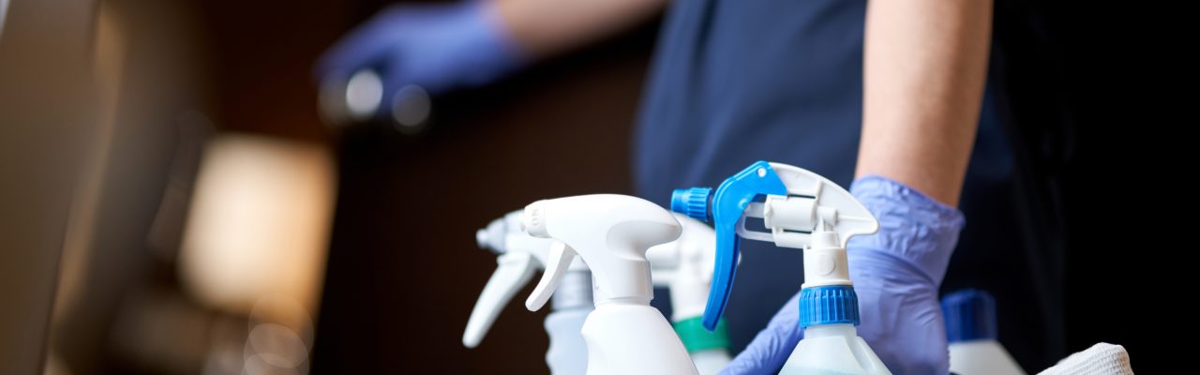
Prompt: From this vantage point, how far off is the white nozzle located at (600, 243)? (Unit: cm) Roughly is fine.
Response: The depth of the white nozzle located at (600, 243) is 86 cm.

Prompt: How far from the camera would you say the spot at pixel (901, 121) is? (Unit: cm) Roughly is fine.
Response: The camera sees the spot at pixel (901, 121) at a depth of 102 cm.

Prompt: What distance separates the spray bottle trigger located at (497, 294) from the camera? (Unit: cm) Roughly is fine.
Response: The z-distance from the camera to the spray bottle trigger located at (497, 294) is 98 cm.

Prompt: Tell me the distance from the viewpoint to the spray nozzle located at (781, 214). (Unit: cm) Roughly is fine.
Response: Looking through the camera, the spray nozzle located at (781, 214) is about 87 cm away.

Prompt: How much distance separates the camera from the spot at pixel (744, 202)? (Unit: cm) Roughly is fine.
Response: In this image, the depth of the spot at pixel (744, 202) is roughly 87 cm.

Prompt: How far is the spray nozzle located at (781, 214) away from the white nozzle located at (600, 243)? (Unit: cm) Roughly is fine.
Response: Measured in 3D, the distance from the spray nozzle located at (781, 214) to the white nozzle located at (600, 243) is 10 cm.

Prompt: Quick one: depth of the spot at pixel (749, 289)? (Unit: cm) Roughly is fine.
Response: The spot at pixel (749, 289) sits 116 cm from the camera.

